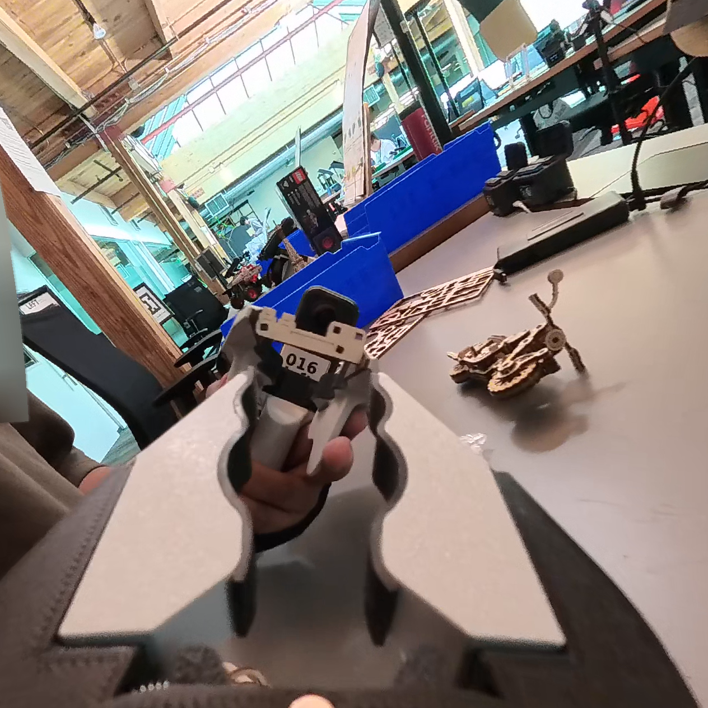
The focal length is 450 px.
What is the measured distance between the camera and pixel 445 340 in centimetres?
49.4

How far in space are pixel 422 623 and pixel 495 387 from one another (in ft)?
0.810

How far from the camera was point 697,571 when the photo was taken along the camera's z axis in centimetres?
17.3

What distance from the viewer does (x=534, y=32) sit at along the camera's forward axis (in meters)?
2.501

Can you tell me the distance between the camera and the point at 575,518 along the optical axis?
219 mm

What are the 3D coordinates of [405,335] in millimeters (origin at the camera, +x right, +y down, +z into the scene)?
(60, -16, 570)

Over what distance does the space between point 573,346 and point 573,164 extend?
62.3 cm

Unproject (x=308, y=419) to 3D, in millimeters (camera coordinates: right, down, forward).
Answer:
(-29, 44, 281)

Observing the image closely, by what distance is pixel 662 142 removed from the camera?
2.238 feet

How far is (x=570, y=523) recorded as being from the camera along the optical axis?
8.57 inches

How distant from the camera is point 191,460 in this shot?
89 mm

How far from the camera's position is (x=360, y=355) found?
19.3 cm
